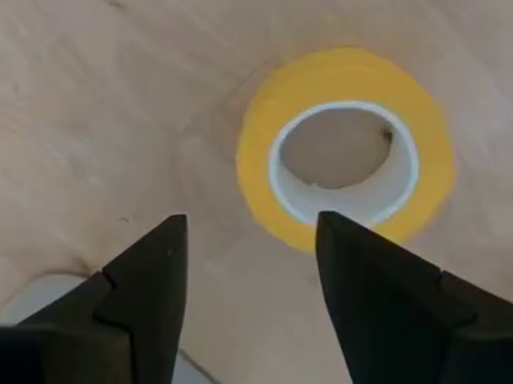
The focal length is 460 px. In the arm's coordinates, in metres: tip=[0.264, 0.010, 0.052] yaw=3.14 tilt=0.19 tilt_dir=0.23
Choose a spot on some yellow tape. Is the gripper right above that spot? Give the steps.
Yellow tape: pixel (344, 167)
Spot straight below the gripper: (262, 170)
Gap right in the picture ≈ 0.027 m
Gap up in the picture ≈ -0.008 m
Picture right, in the arm's axes = (cos(yaw), sin(yaw)) = (cos(3.14), sin(3.14)) = (-1.000, 0.002)
Picture up, in the arm's axes = (-sin(yaw), cos(yaw)) = (-0.002, -1.000)
Move = gap right × picture right + gap up × picture up = 0.027 × (-1.000, 0.002) + (-0.008) × (-0.002, -1.000) = (-0.027, 0.008) m
New position = tip + move = (0.264, 0.010) + (-0.027, 0.008) = (0.237, 0.018) m
Distance to move = √((-0.027)² + 0.008²) = 0.028 m
Lined up (within 0.02 m)? 0.028 ≥ 0.02, so no
